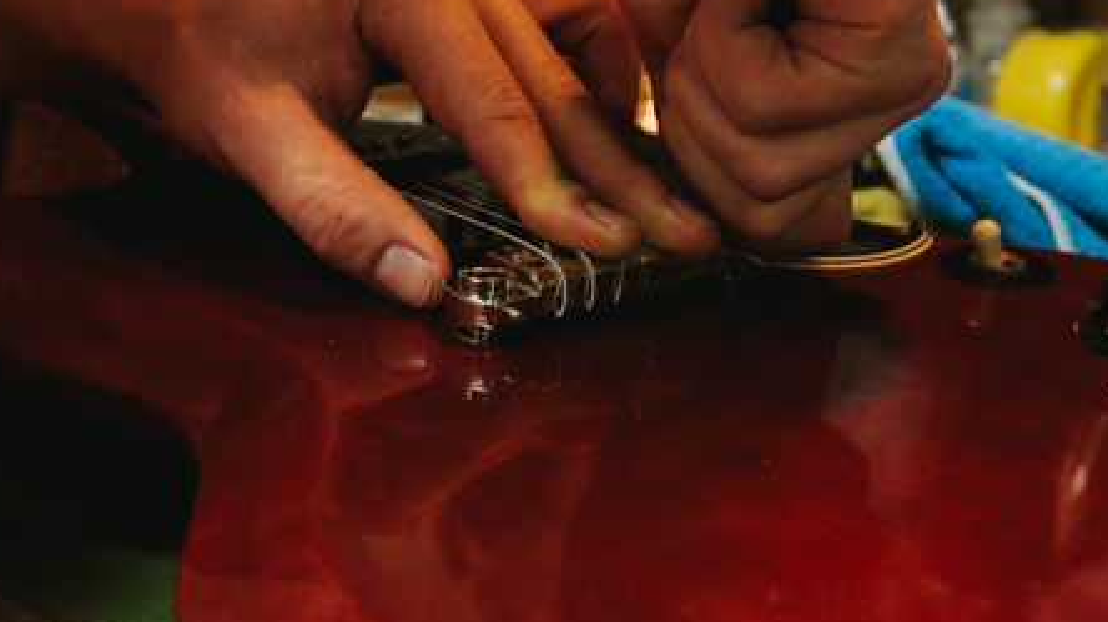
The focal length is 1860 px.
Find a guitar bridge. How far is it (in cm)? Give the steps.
Location: (567, 283)
Endpoints: (445, 303), (757, 258)
Apparent size = √((757 - 445)² + (303 - 258)²) = 315 px
Actual size ≈ 8.5 cm
Depth = focal length × actual size / apparent size = 1860 × 8.5 / 315 = 50.2 cm
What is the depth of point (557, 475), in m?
0.44
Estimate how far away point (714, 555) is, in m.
0.41
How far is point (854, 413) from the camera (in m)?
0.47
